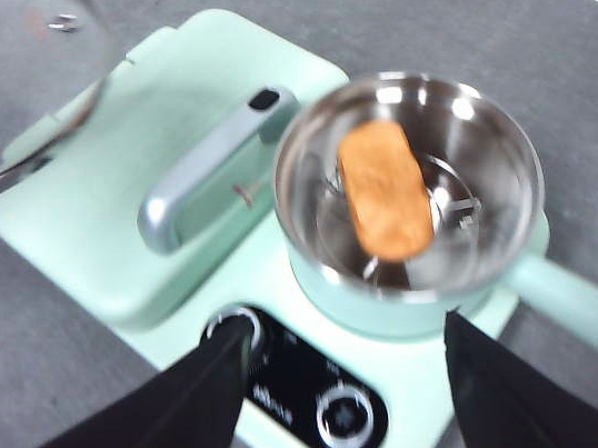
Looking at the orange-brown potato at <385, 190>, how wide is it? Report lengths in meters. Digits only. 0.046
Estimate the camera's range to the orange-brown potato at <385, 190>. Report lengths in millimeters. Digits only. 288
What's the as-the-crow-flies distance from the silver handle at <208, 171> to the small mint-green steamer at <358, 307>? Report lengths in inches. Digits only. 4.9
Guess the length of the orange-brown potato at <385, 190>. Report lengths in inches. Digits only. 3.5
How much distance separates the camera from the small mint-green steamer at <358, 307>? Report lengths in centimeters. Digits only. 27.9
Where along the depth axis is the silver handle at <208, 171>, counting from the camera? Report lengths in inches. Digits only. 12.3
